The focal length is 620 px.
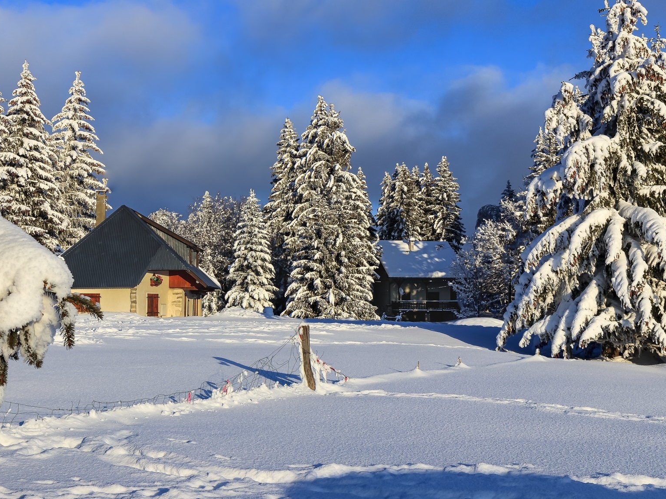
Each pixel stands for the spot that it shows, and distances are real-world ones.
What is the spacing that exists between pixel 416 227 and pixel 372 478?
62.3 m

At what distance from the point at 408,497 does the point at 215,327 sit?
23.5m

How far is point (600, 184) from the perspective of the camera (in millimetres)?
19741

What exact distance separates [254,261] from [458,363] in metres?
31.4

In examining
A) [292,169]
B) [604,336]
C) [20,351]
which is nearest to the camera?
[20,351]

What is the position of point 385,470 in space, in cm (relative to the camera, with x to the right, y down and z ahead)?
(61, 256, 721)

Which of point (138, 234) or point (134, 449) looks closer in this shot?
point (134, 449)

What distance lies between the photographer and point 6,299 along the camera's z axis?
2.39 metres

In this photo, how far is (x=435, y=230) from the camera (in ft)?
229

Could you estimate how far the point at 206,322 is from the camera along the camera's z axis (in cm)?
3224

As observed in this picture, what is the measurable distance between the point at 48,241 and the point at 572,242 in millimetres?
28543

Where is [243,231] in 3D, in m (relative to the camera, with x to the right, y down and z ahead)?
(-7.07, -1.42, 48.55)

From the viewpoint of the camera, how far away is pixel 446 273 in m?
53.6

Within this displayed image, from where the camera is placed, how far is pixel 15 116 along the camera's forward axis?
36119 millimetres

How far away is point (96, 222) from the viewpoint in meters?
47.3

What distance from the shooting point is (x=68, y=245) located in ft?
144

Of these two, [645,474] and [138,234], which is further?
[138,234]

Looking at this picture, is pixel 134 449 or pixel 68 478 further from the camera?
pixel 134 449

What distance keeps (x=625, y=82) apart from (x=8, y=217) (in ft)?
97.6

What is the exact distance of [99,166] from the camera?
157 feet

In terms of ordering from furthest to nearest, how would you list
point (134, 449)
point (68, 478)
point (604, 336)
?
point (604, 336), point (134, 449), point (68, 478)

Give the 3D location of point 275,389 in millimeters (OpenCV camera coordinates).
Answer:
(-1193, 2880, 12675)

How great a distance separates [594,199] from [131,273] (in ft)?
88.0
